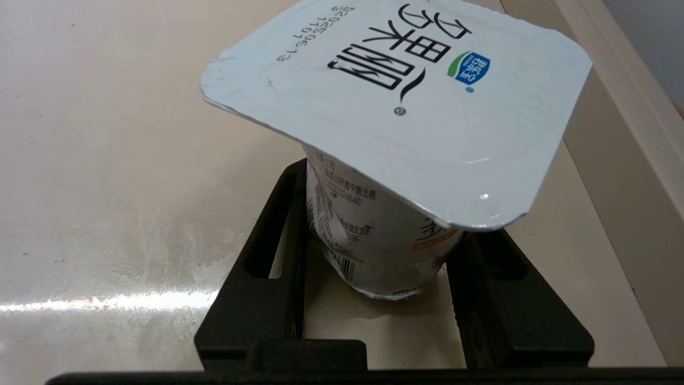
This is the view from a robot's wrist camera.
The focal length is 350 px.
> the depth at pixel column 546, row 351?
Pixel column 546, row 351 sits about 6.8 centimeters away.
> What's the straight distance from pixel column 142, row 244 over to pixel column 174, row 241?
Around 0.9 centimeters.
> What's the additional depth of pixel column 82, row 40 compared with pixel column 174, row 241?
Pixel column 82, row 40 sits 2.9 centimeters further back.
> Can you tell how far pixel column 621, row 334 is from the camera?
It's roughly 11.2 centimeters from the lens.
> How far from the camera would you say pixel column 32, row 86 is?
I'd estimate 11.9 centimeters.
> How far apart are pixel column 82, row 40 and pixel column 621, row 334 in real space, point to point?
That's roughly 21.7 centimeters.
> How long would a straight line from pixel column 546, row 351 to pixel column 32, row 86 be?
Straight line: 16.9 centimeters.
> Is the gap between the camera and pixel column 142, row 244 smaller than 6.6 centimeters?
no
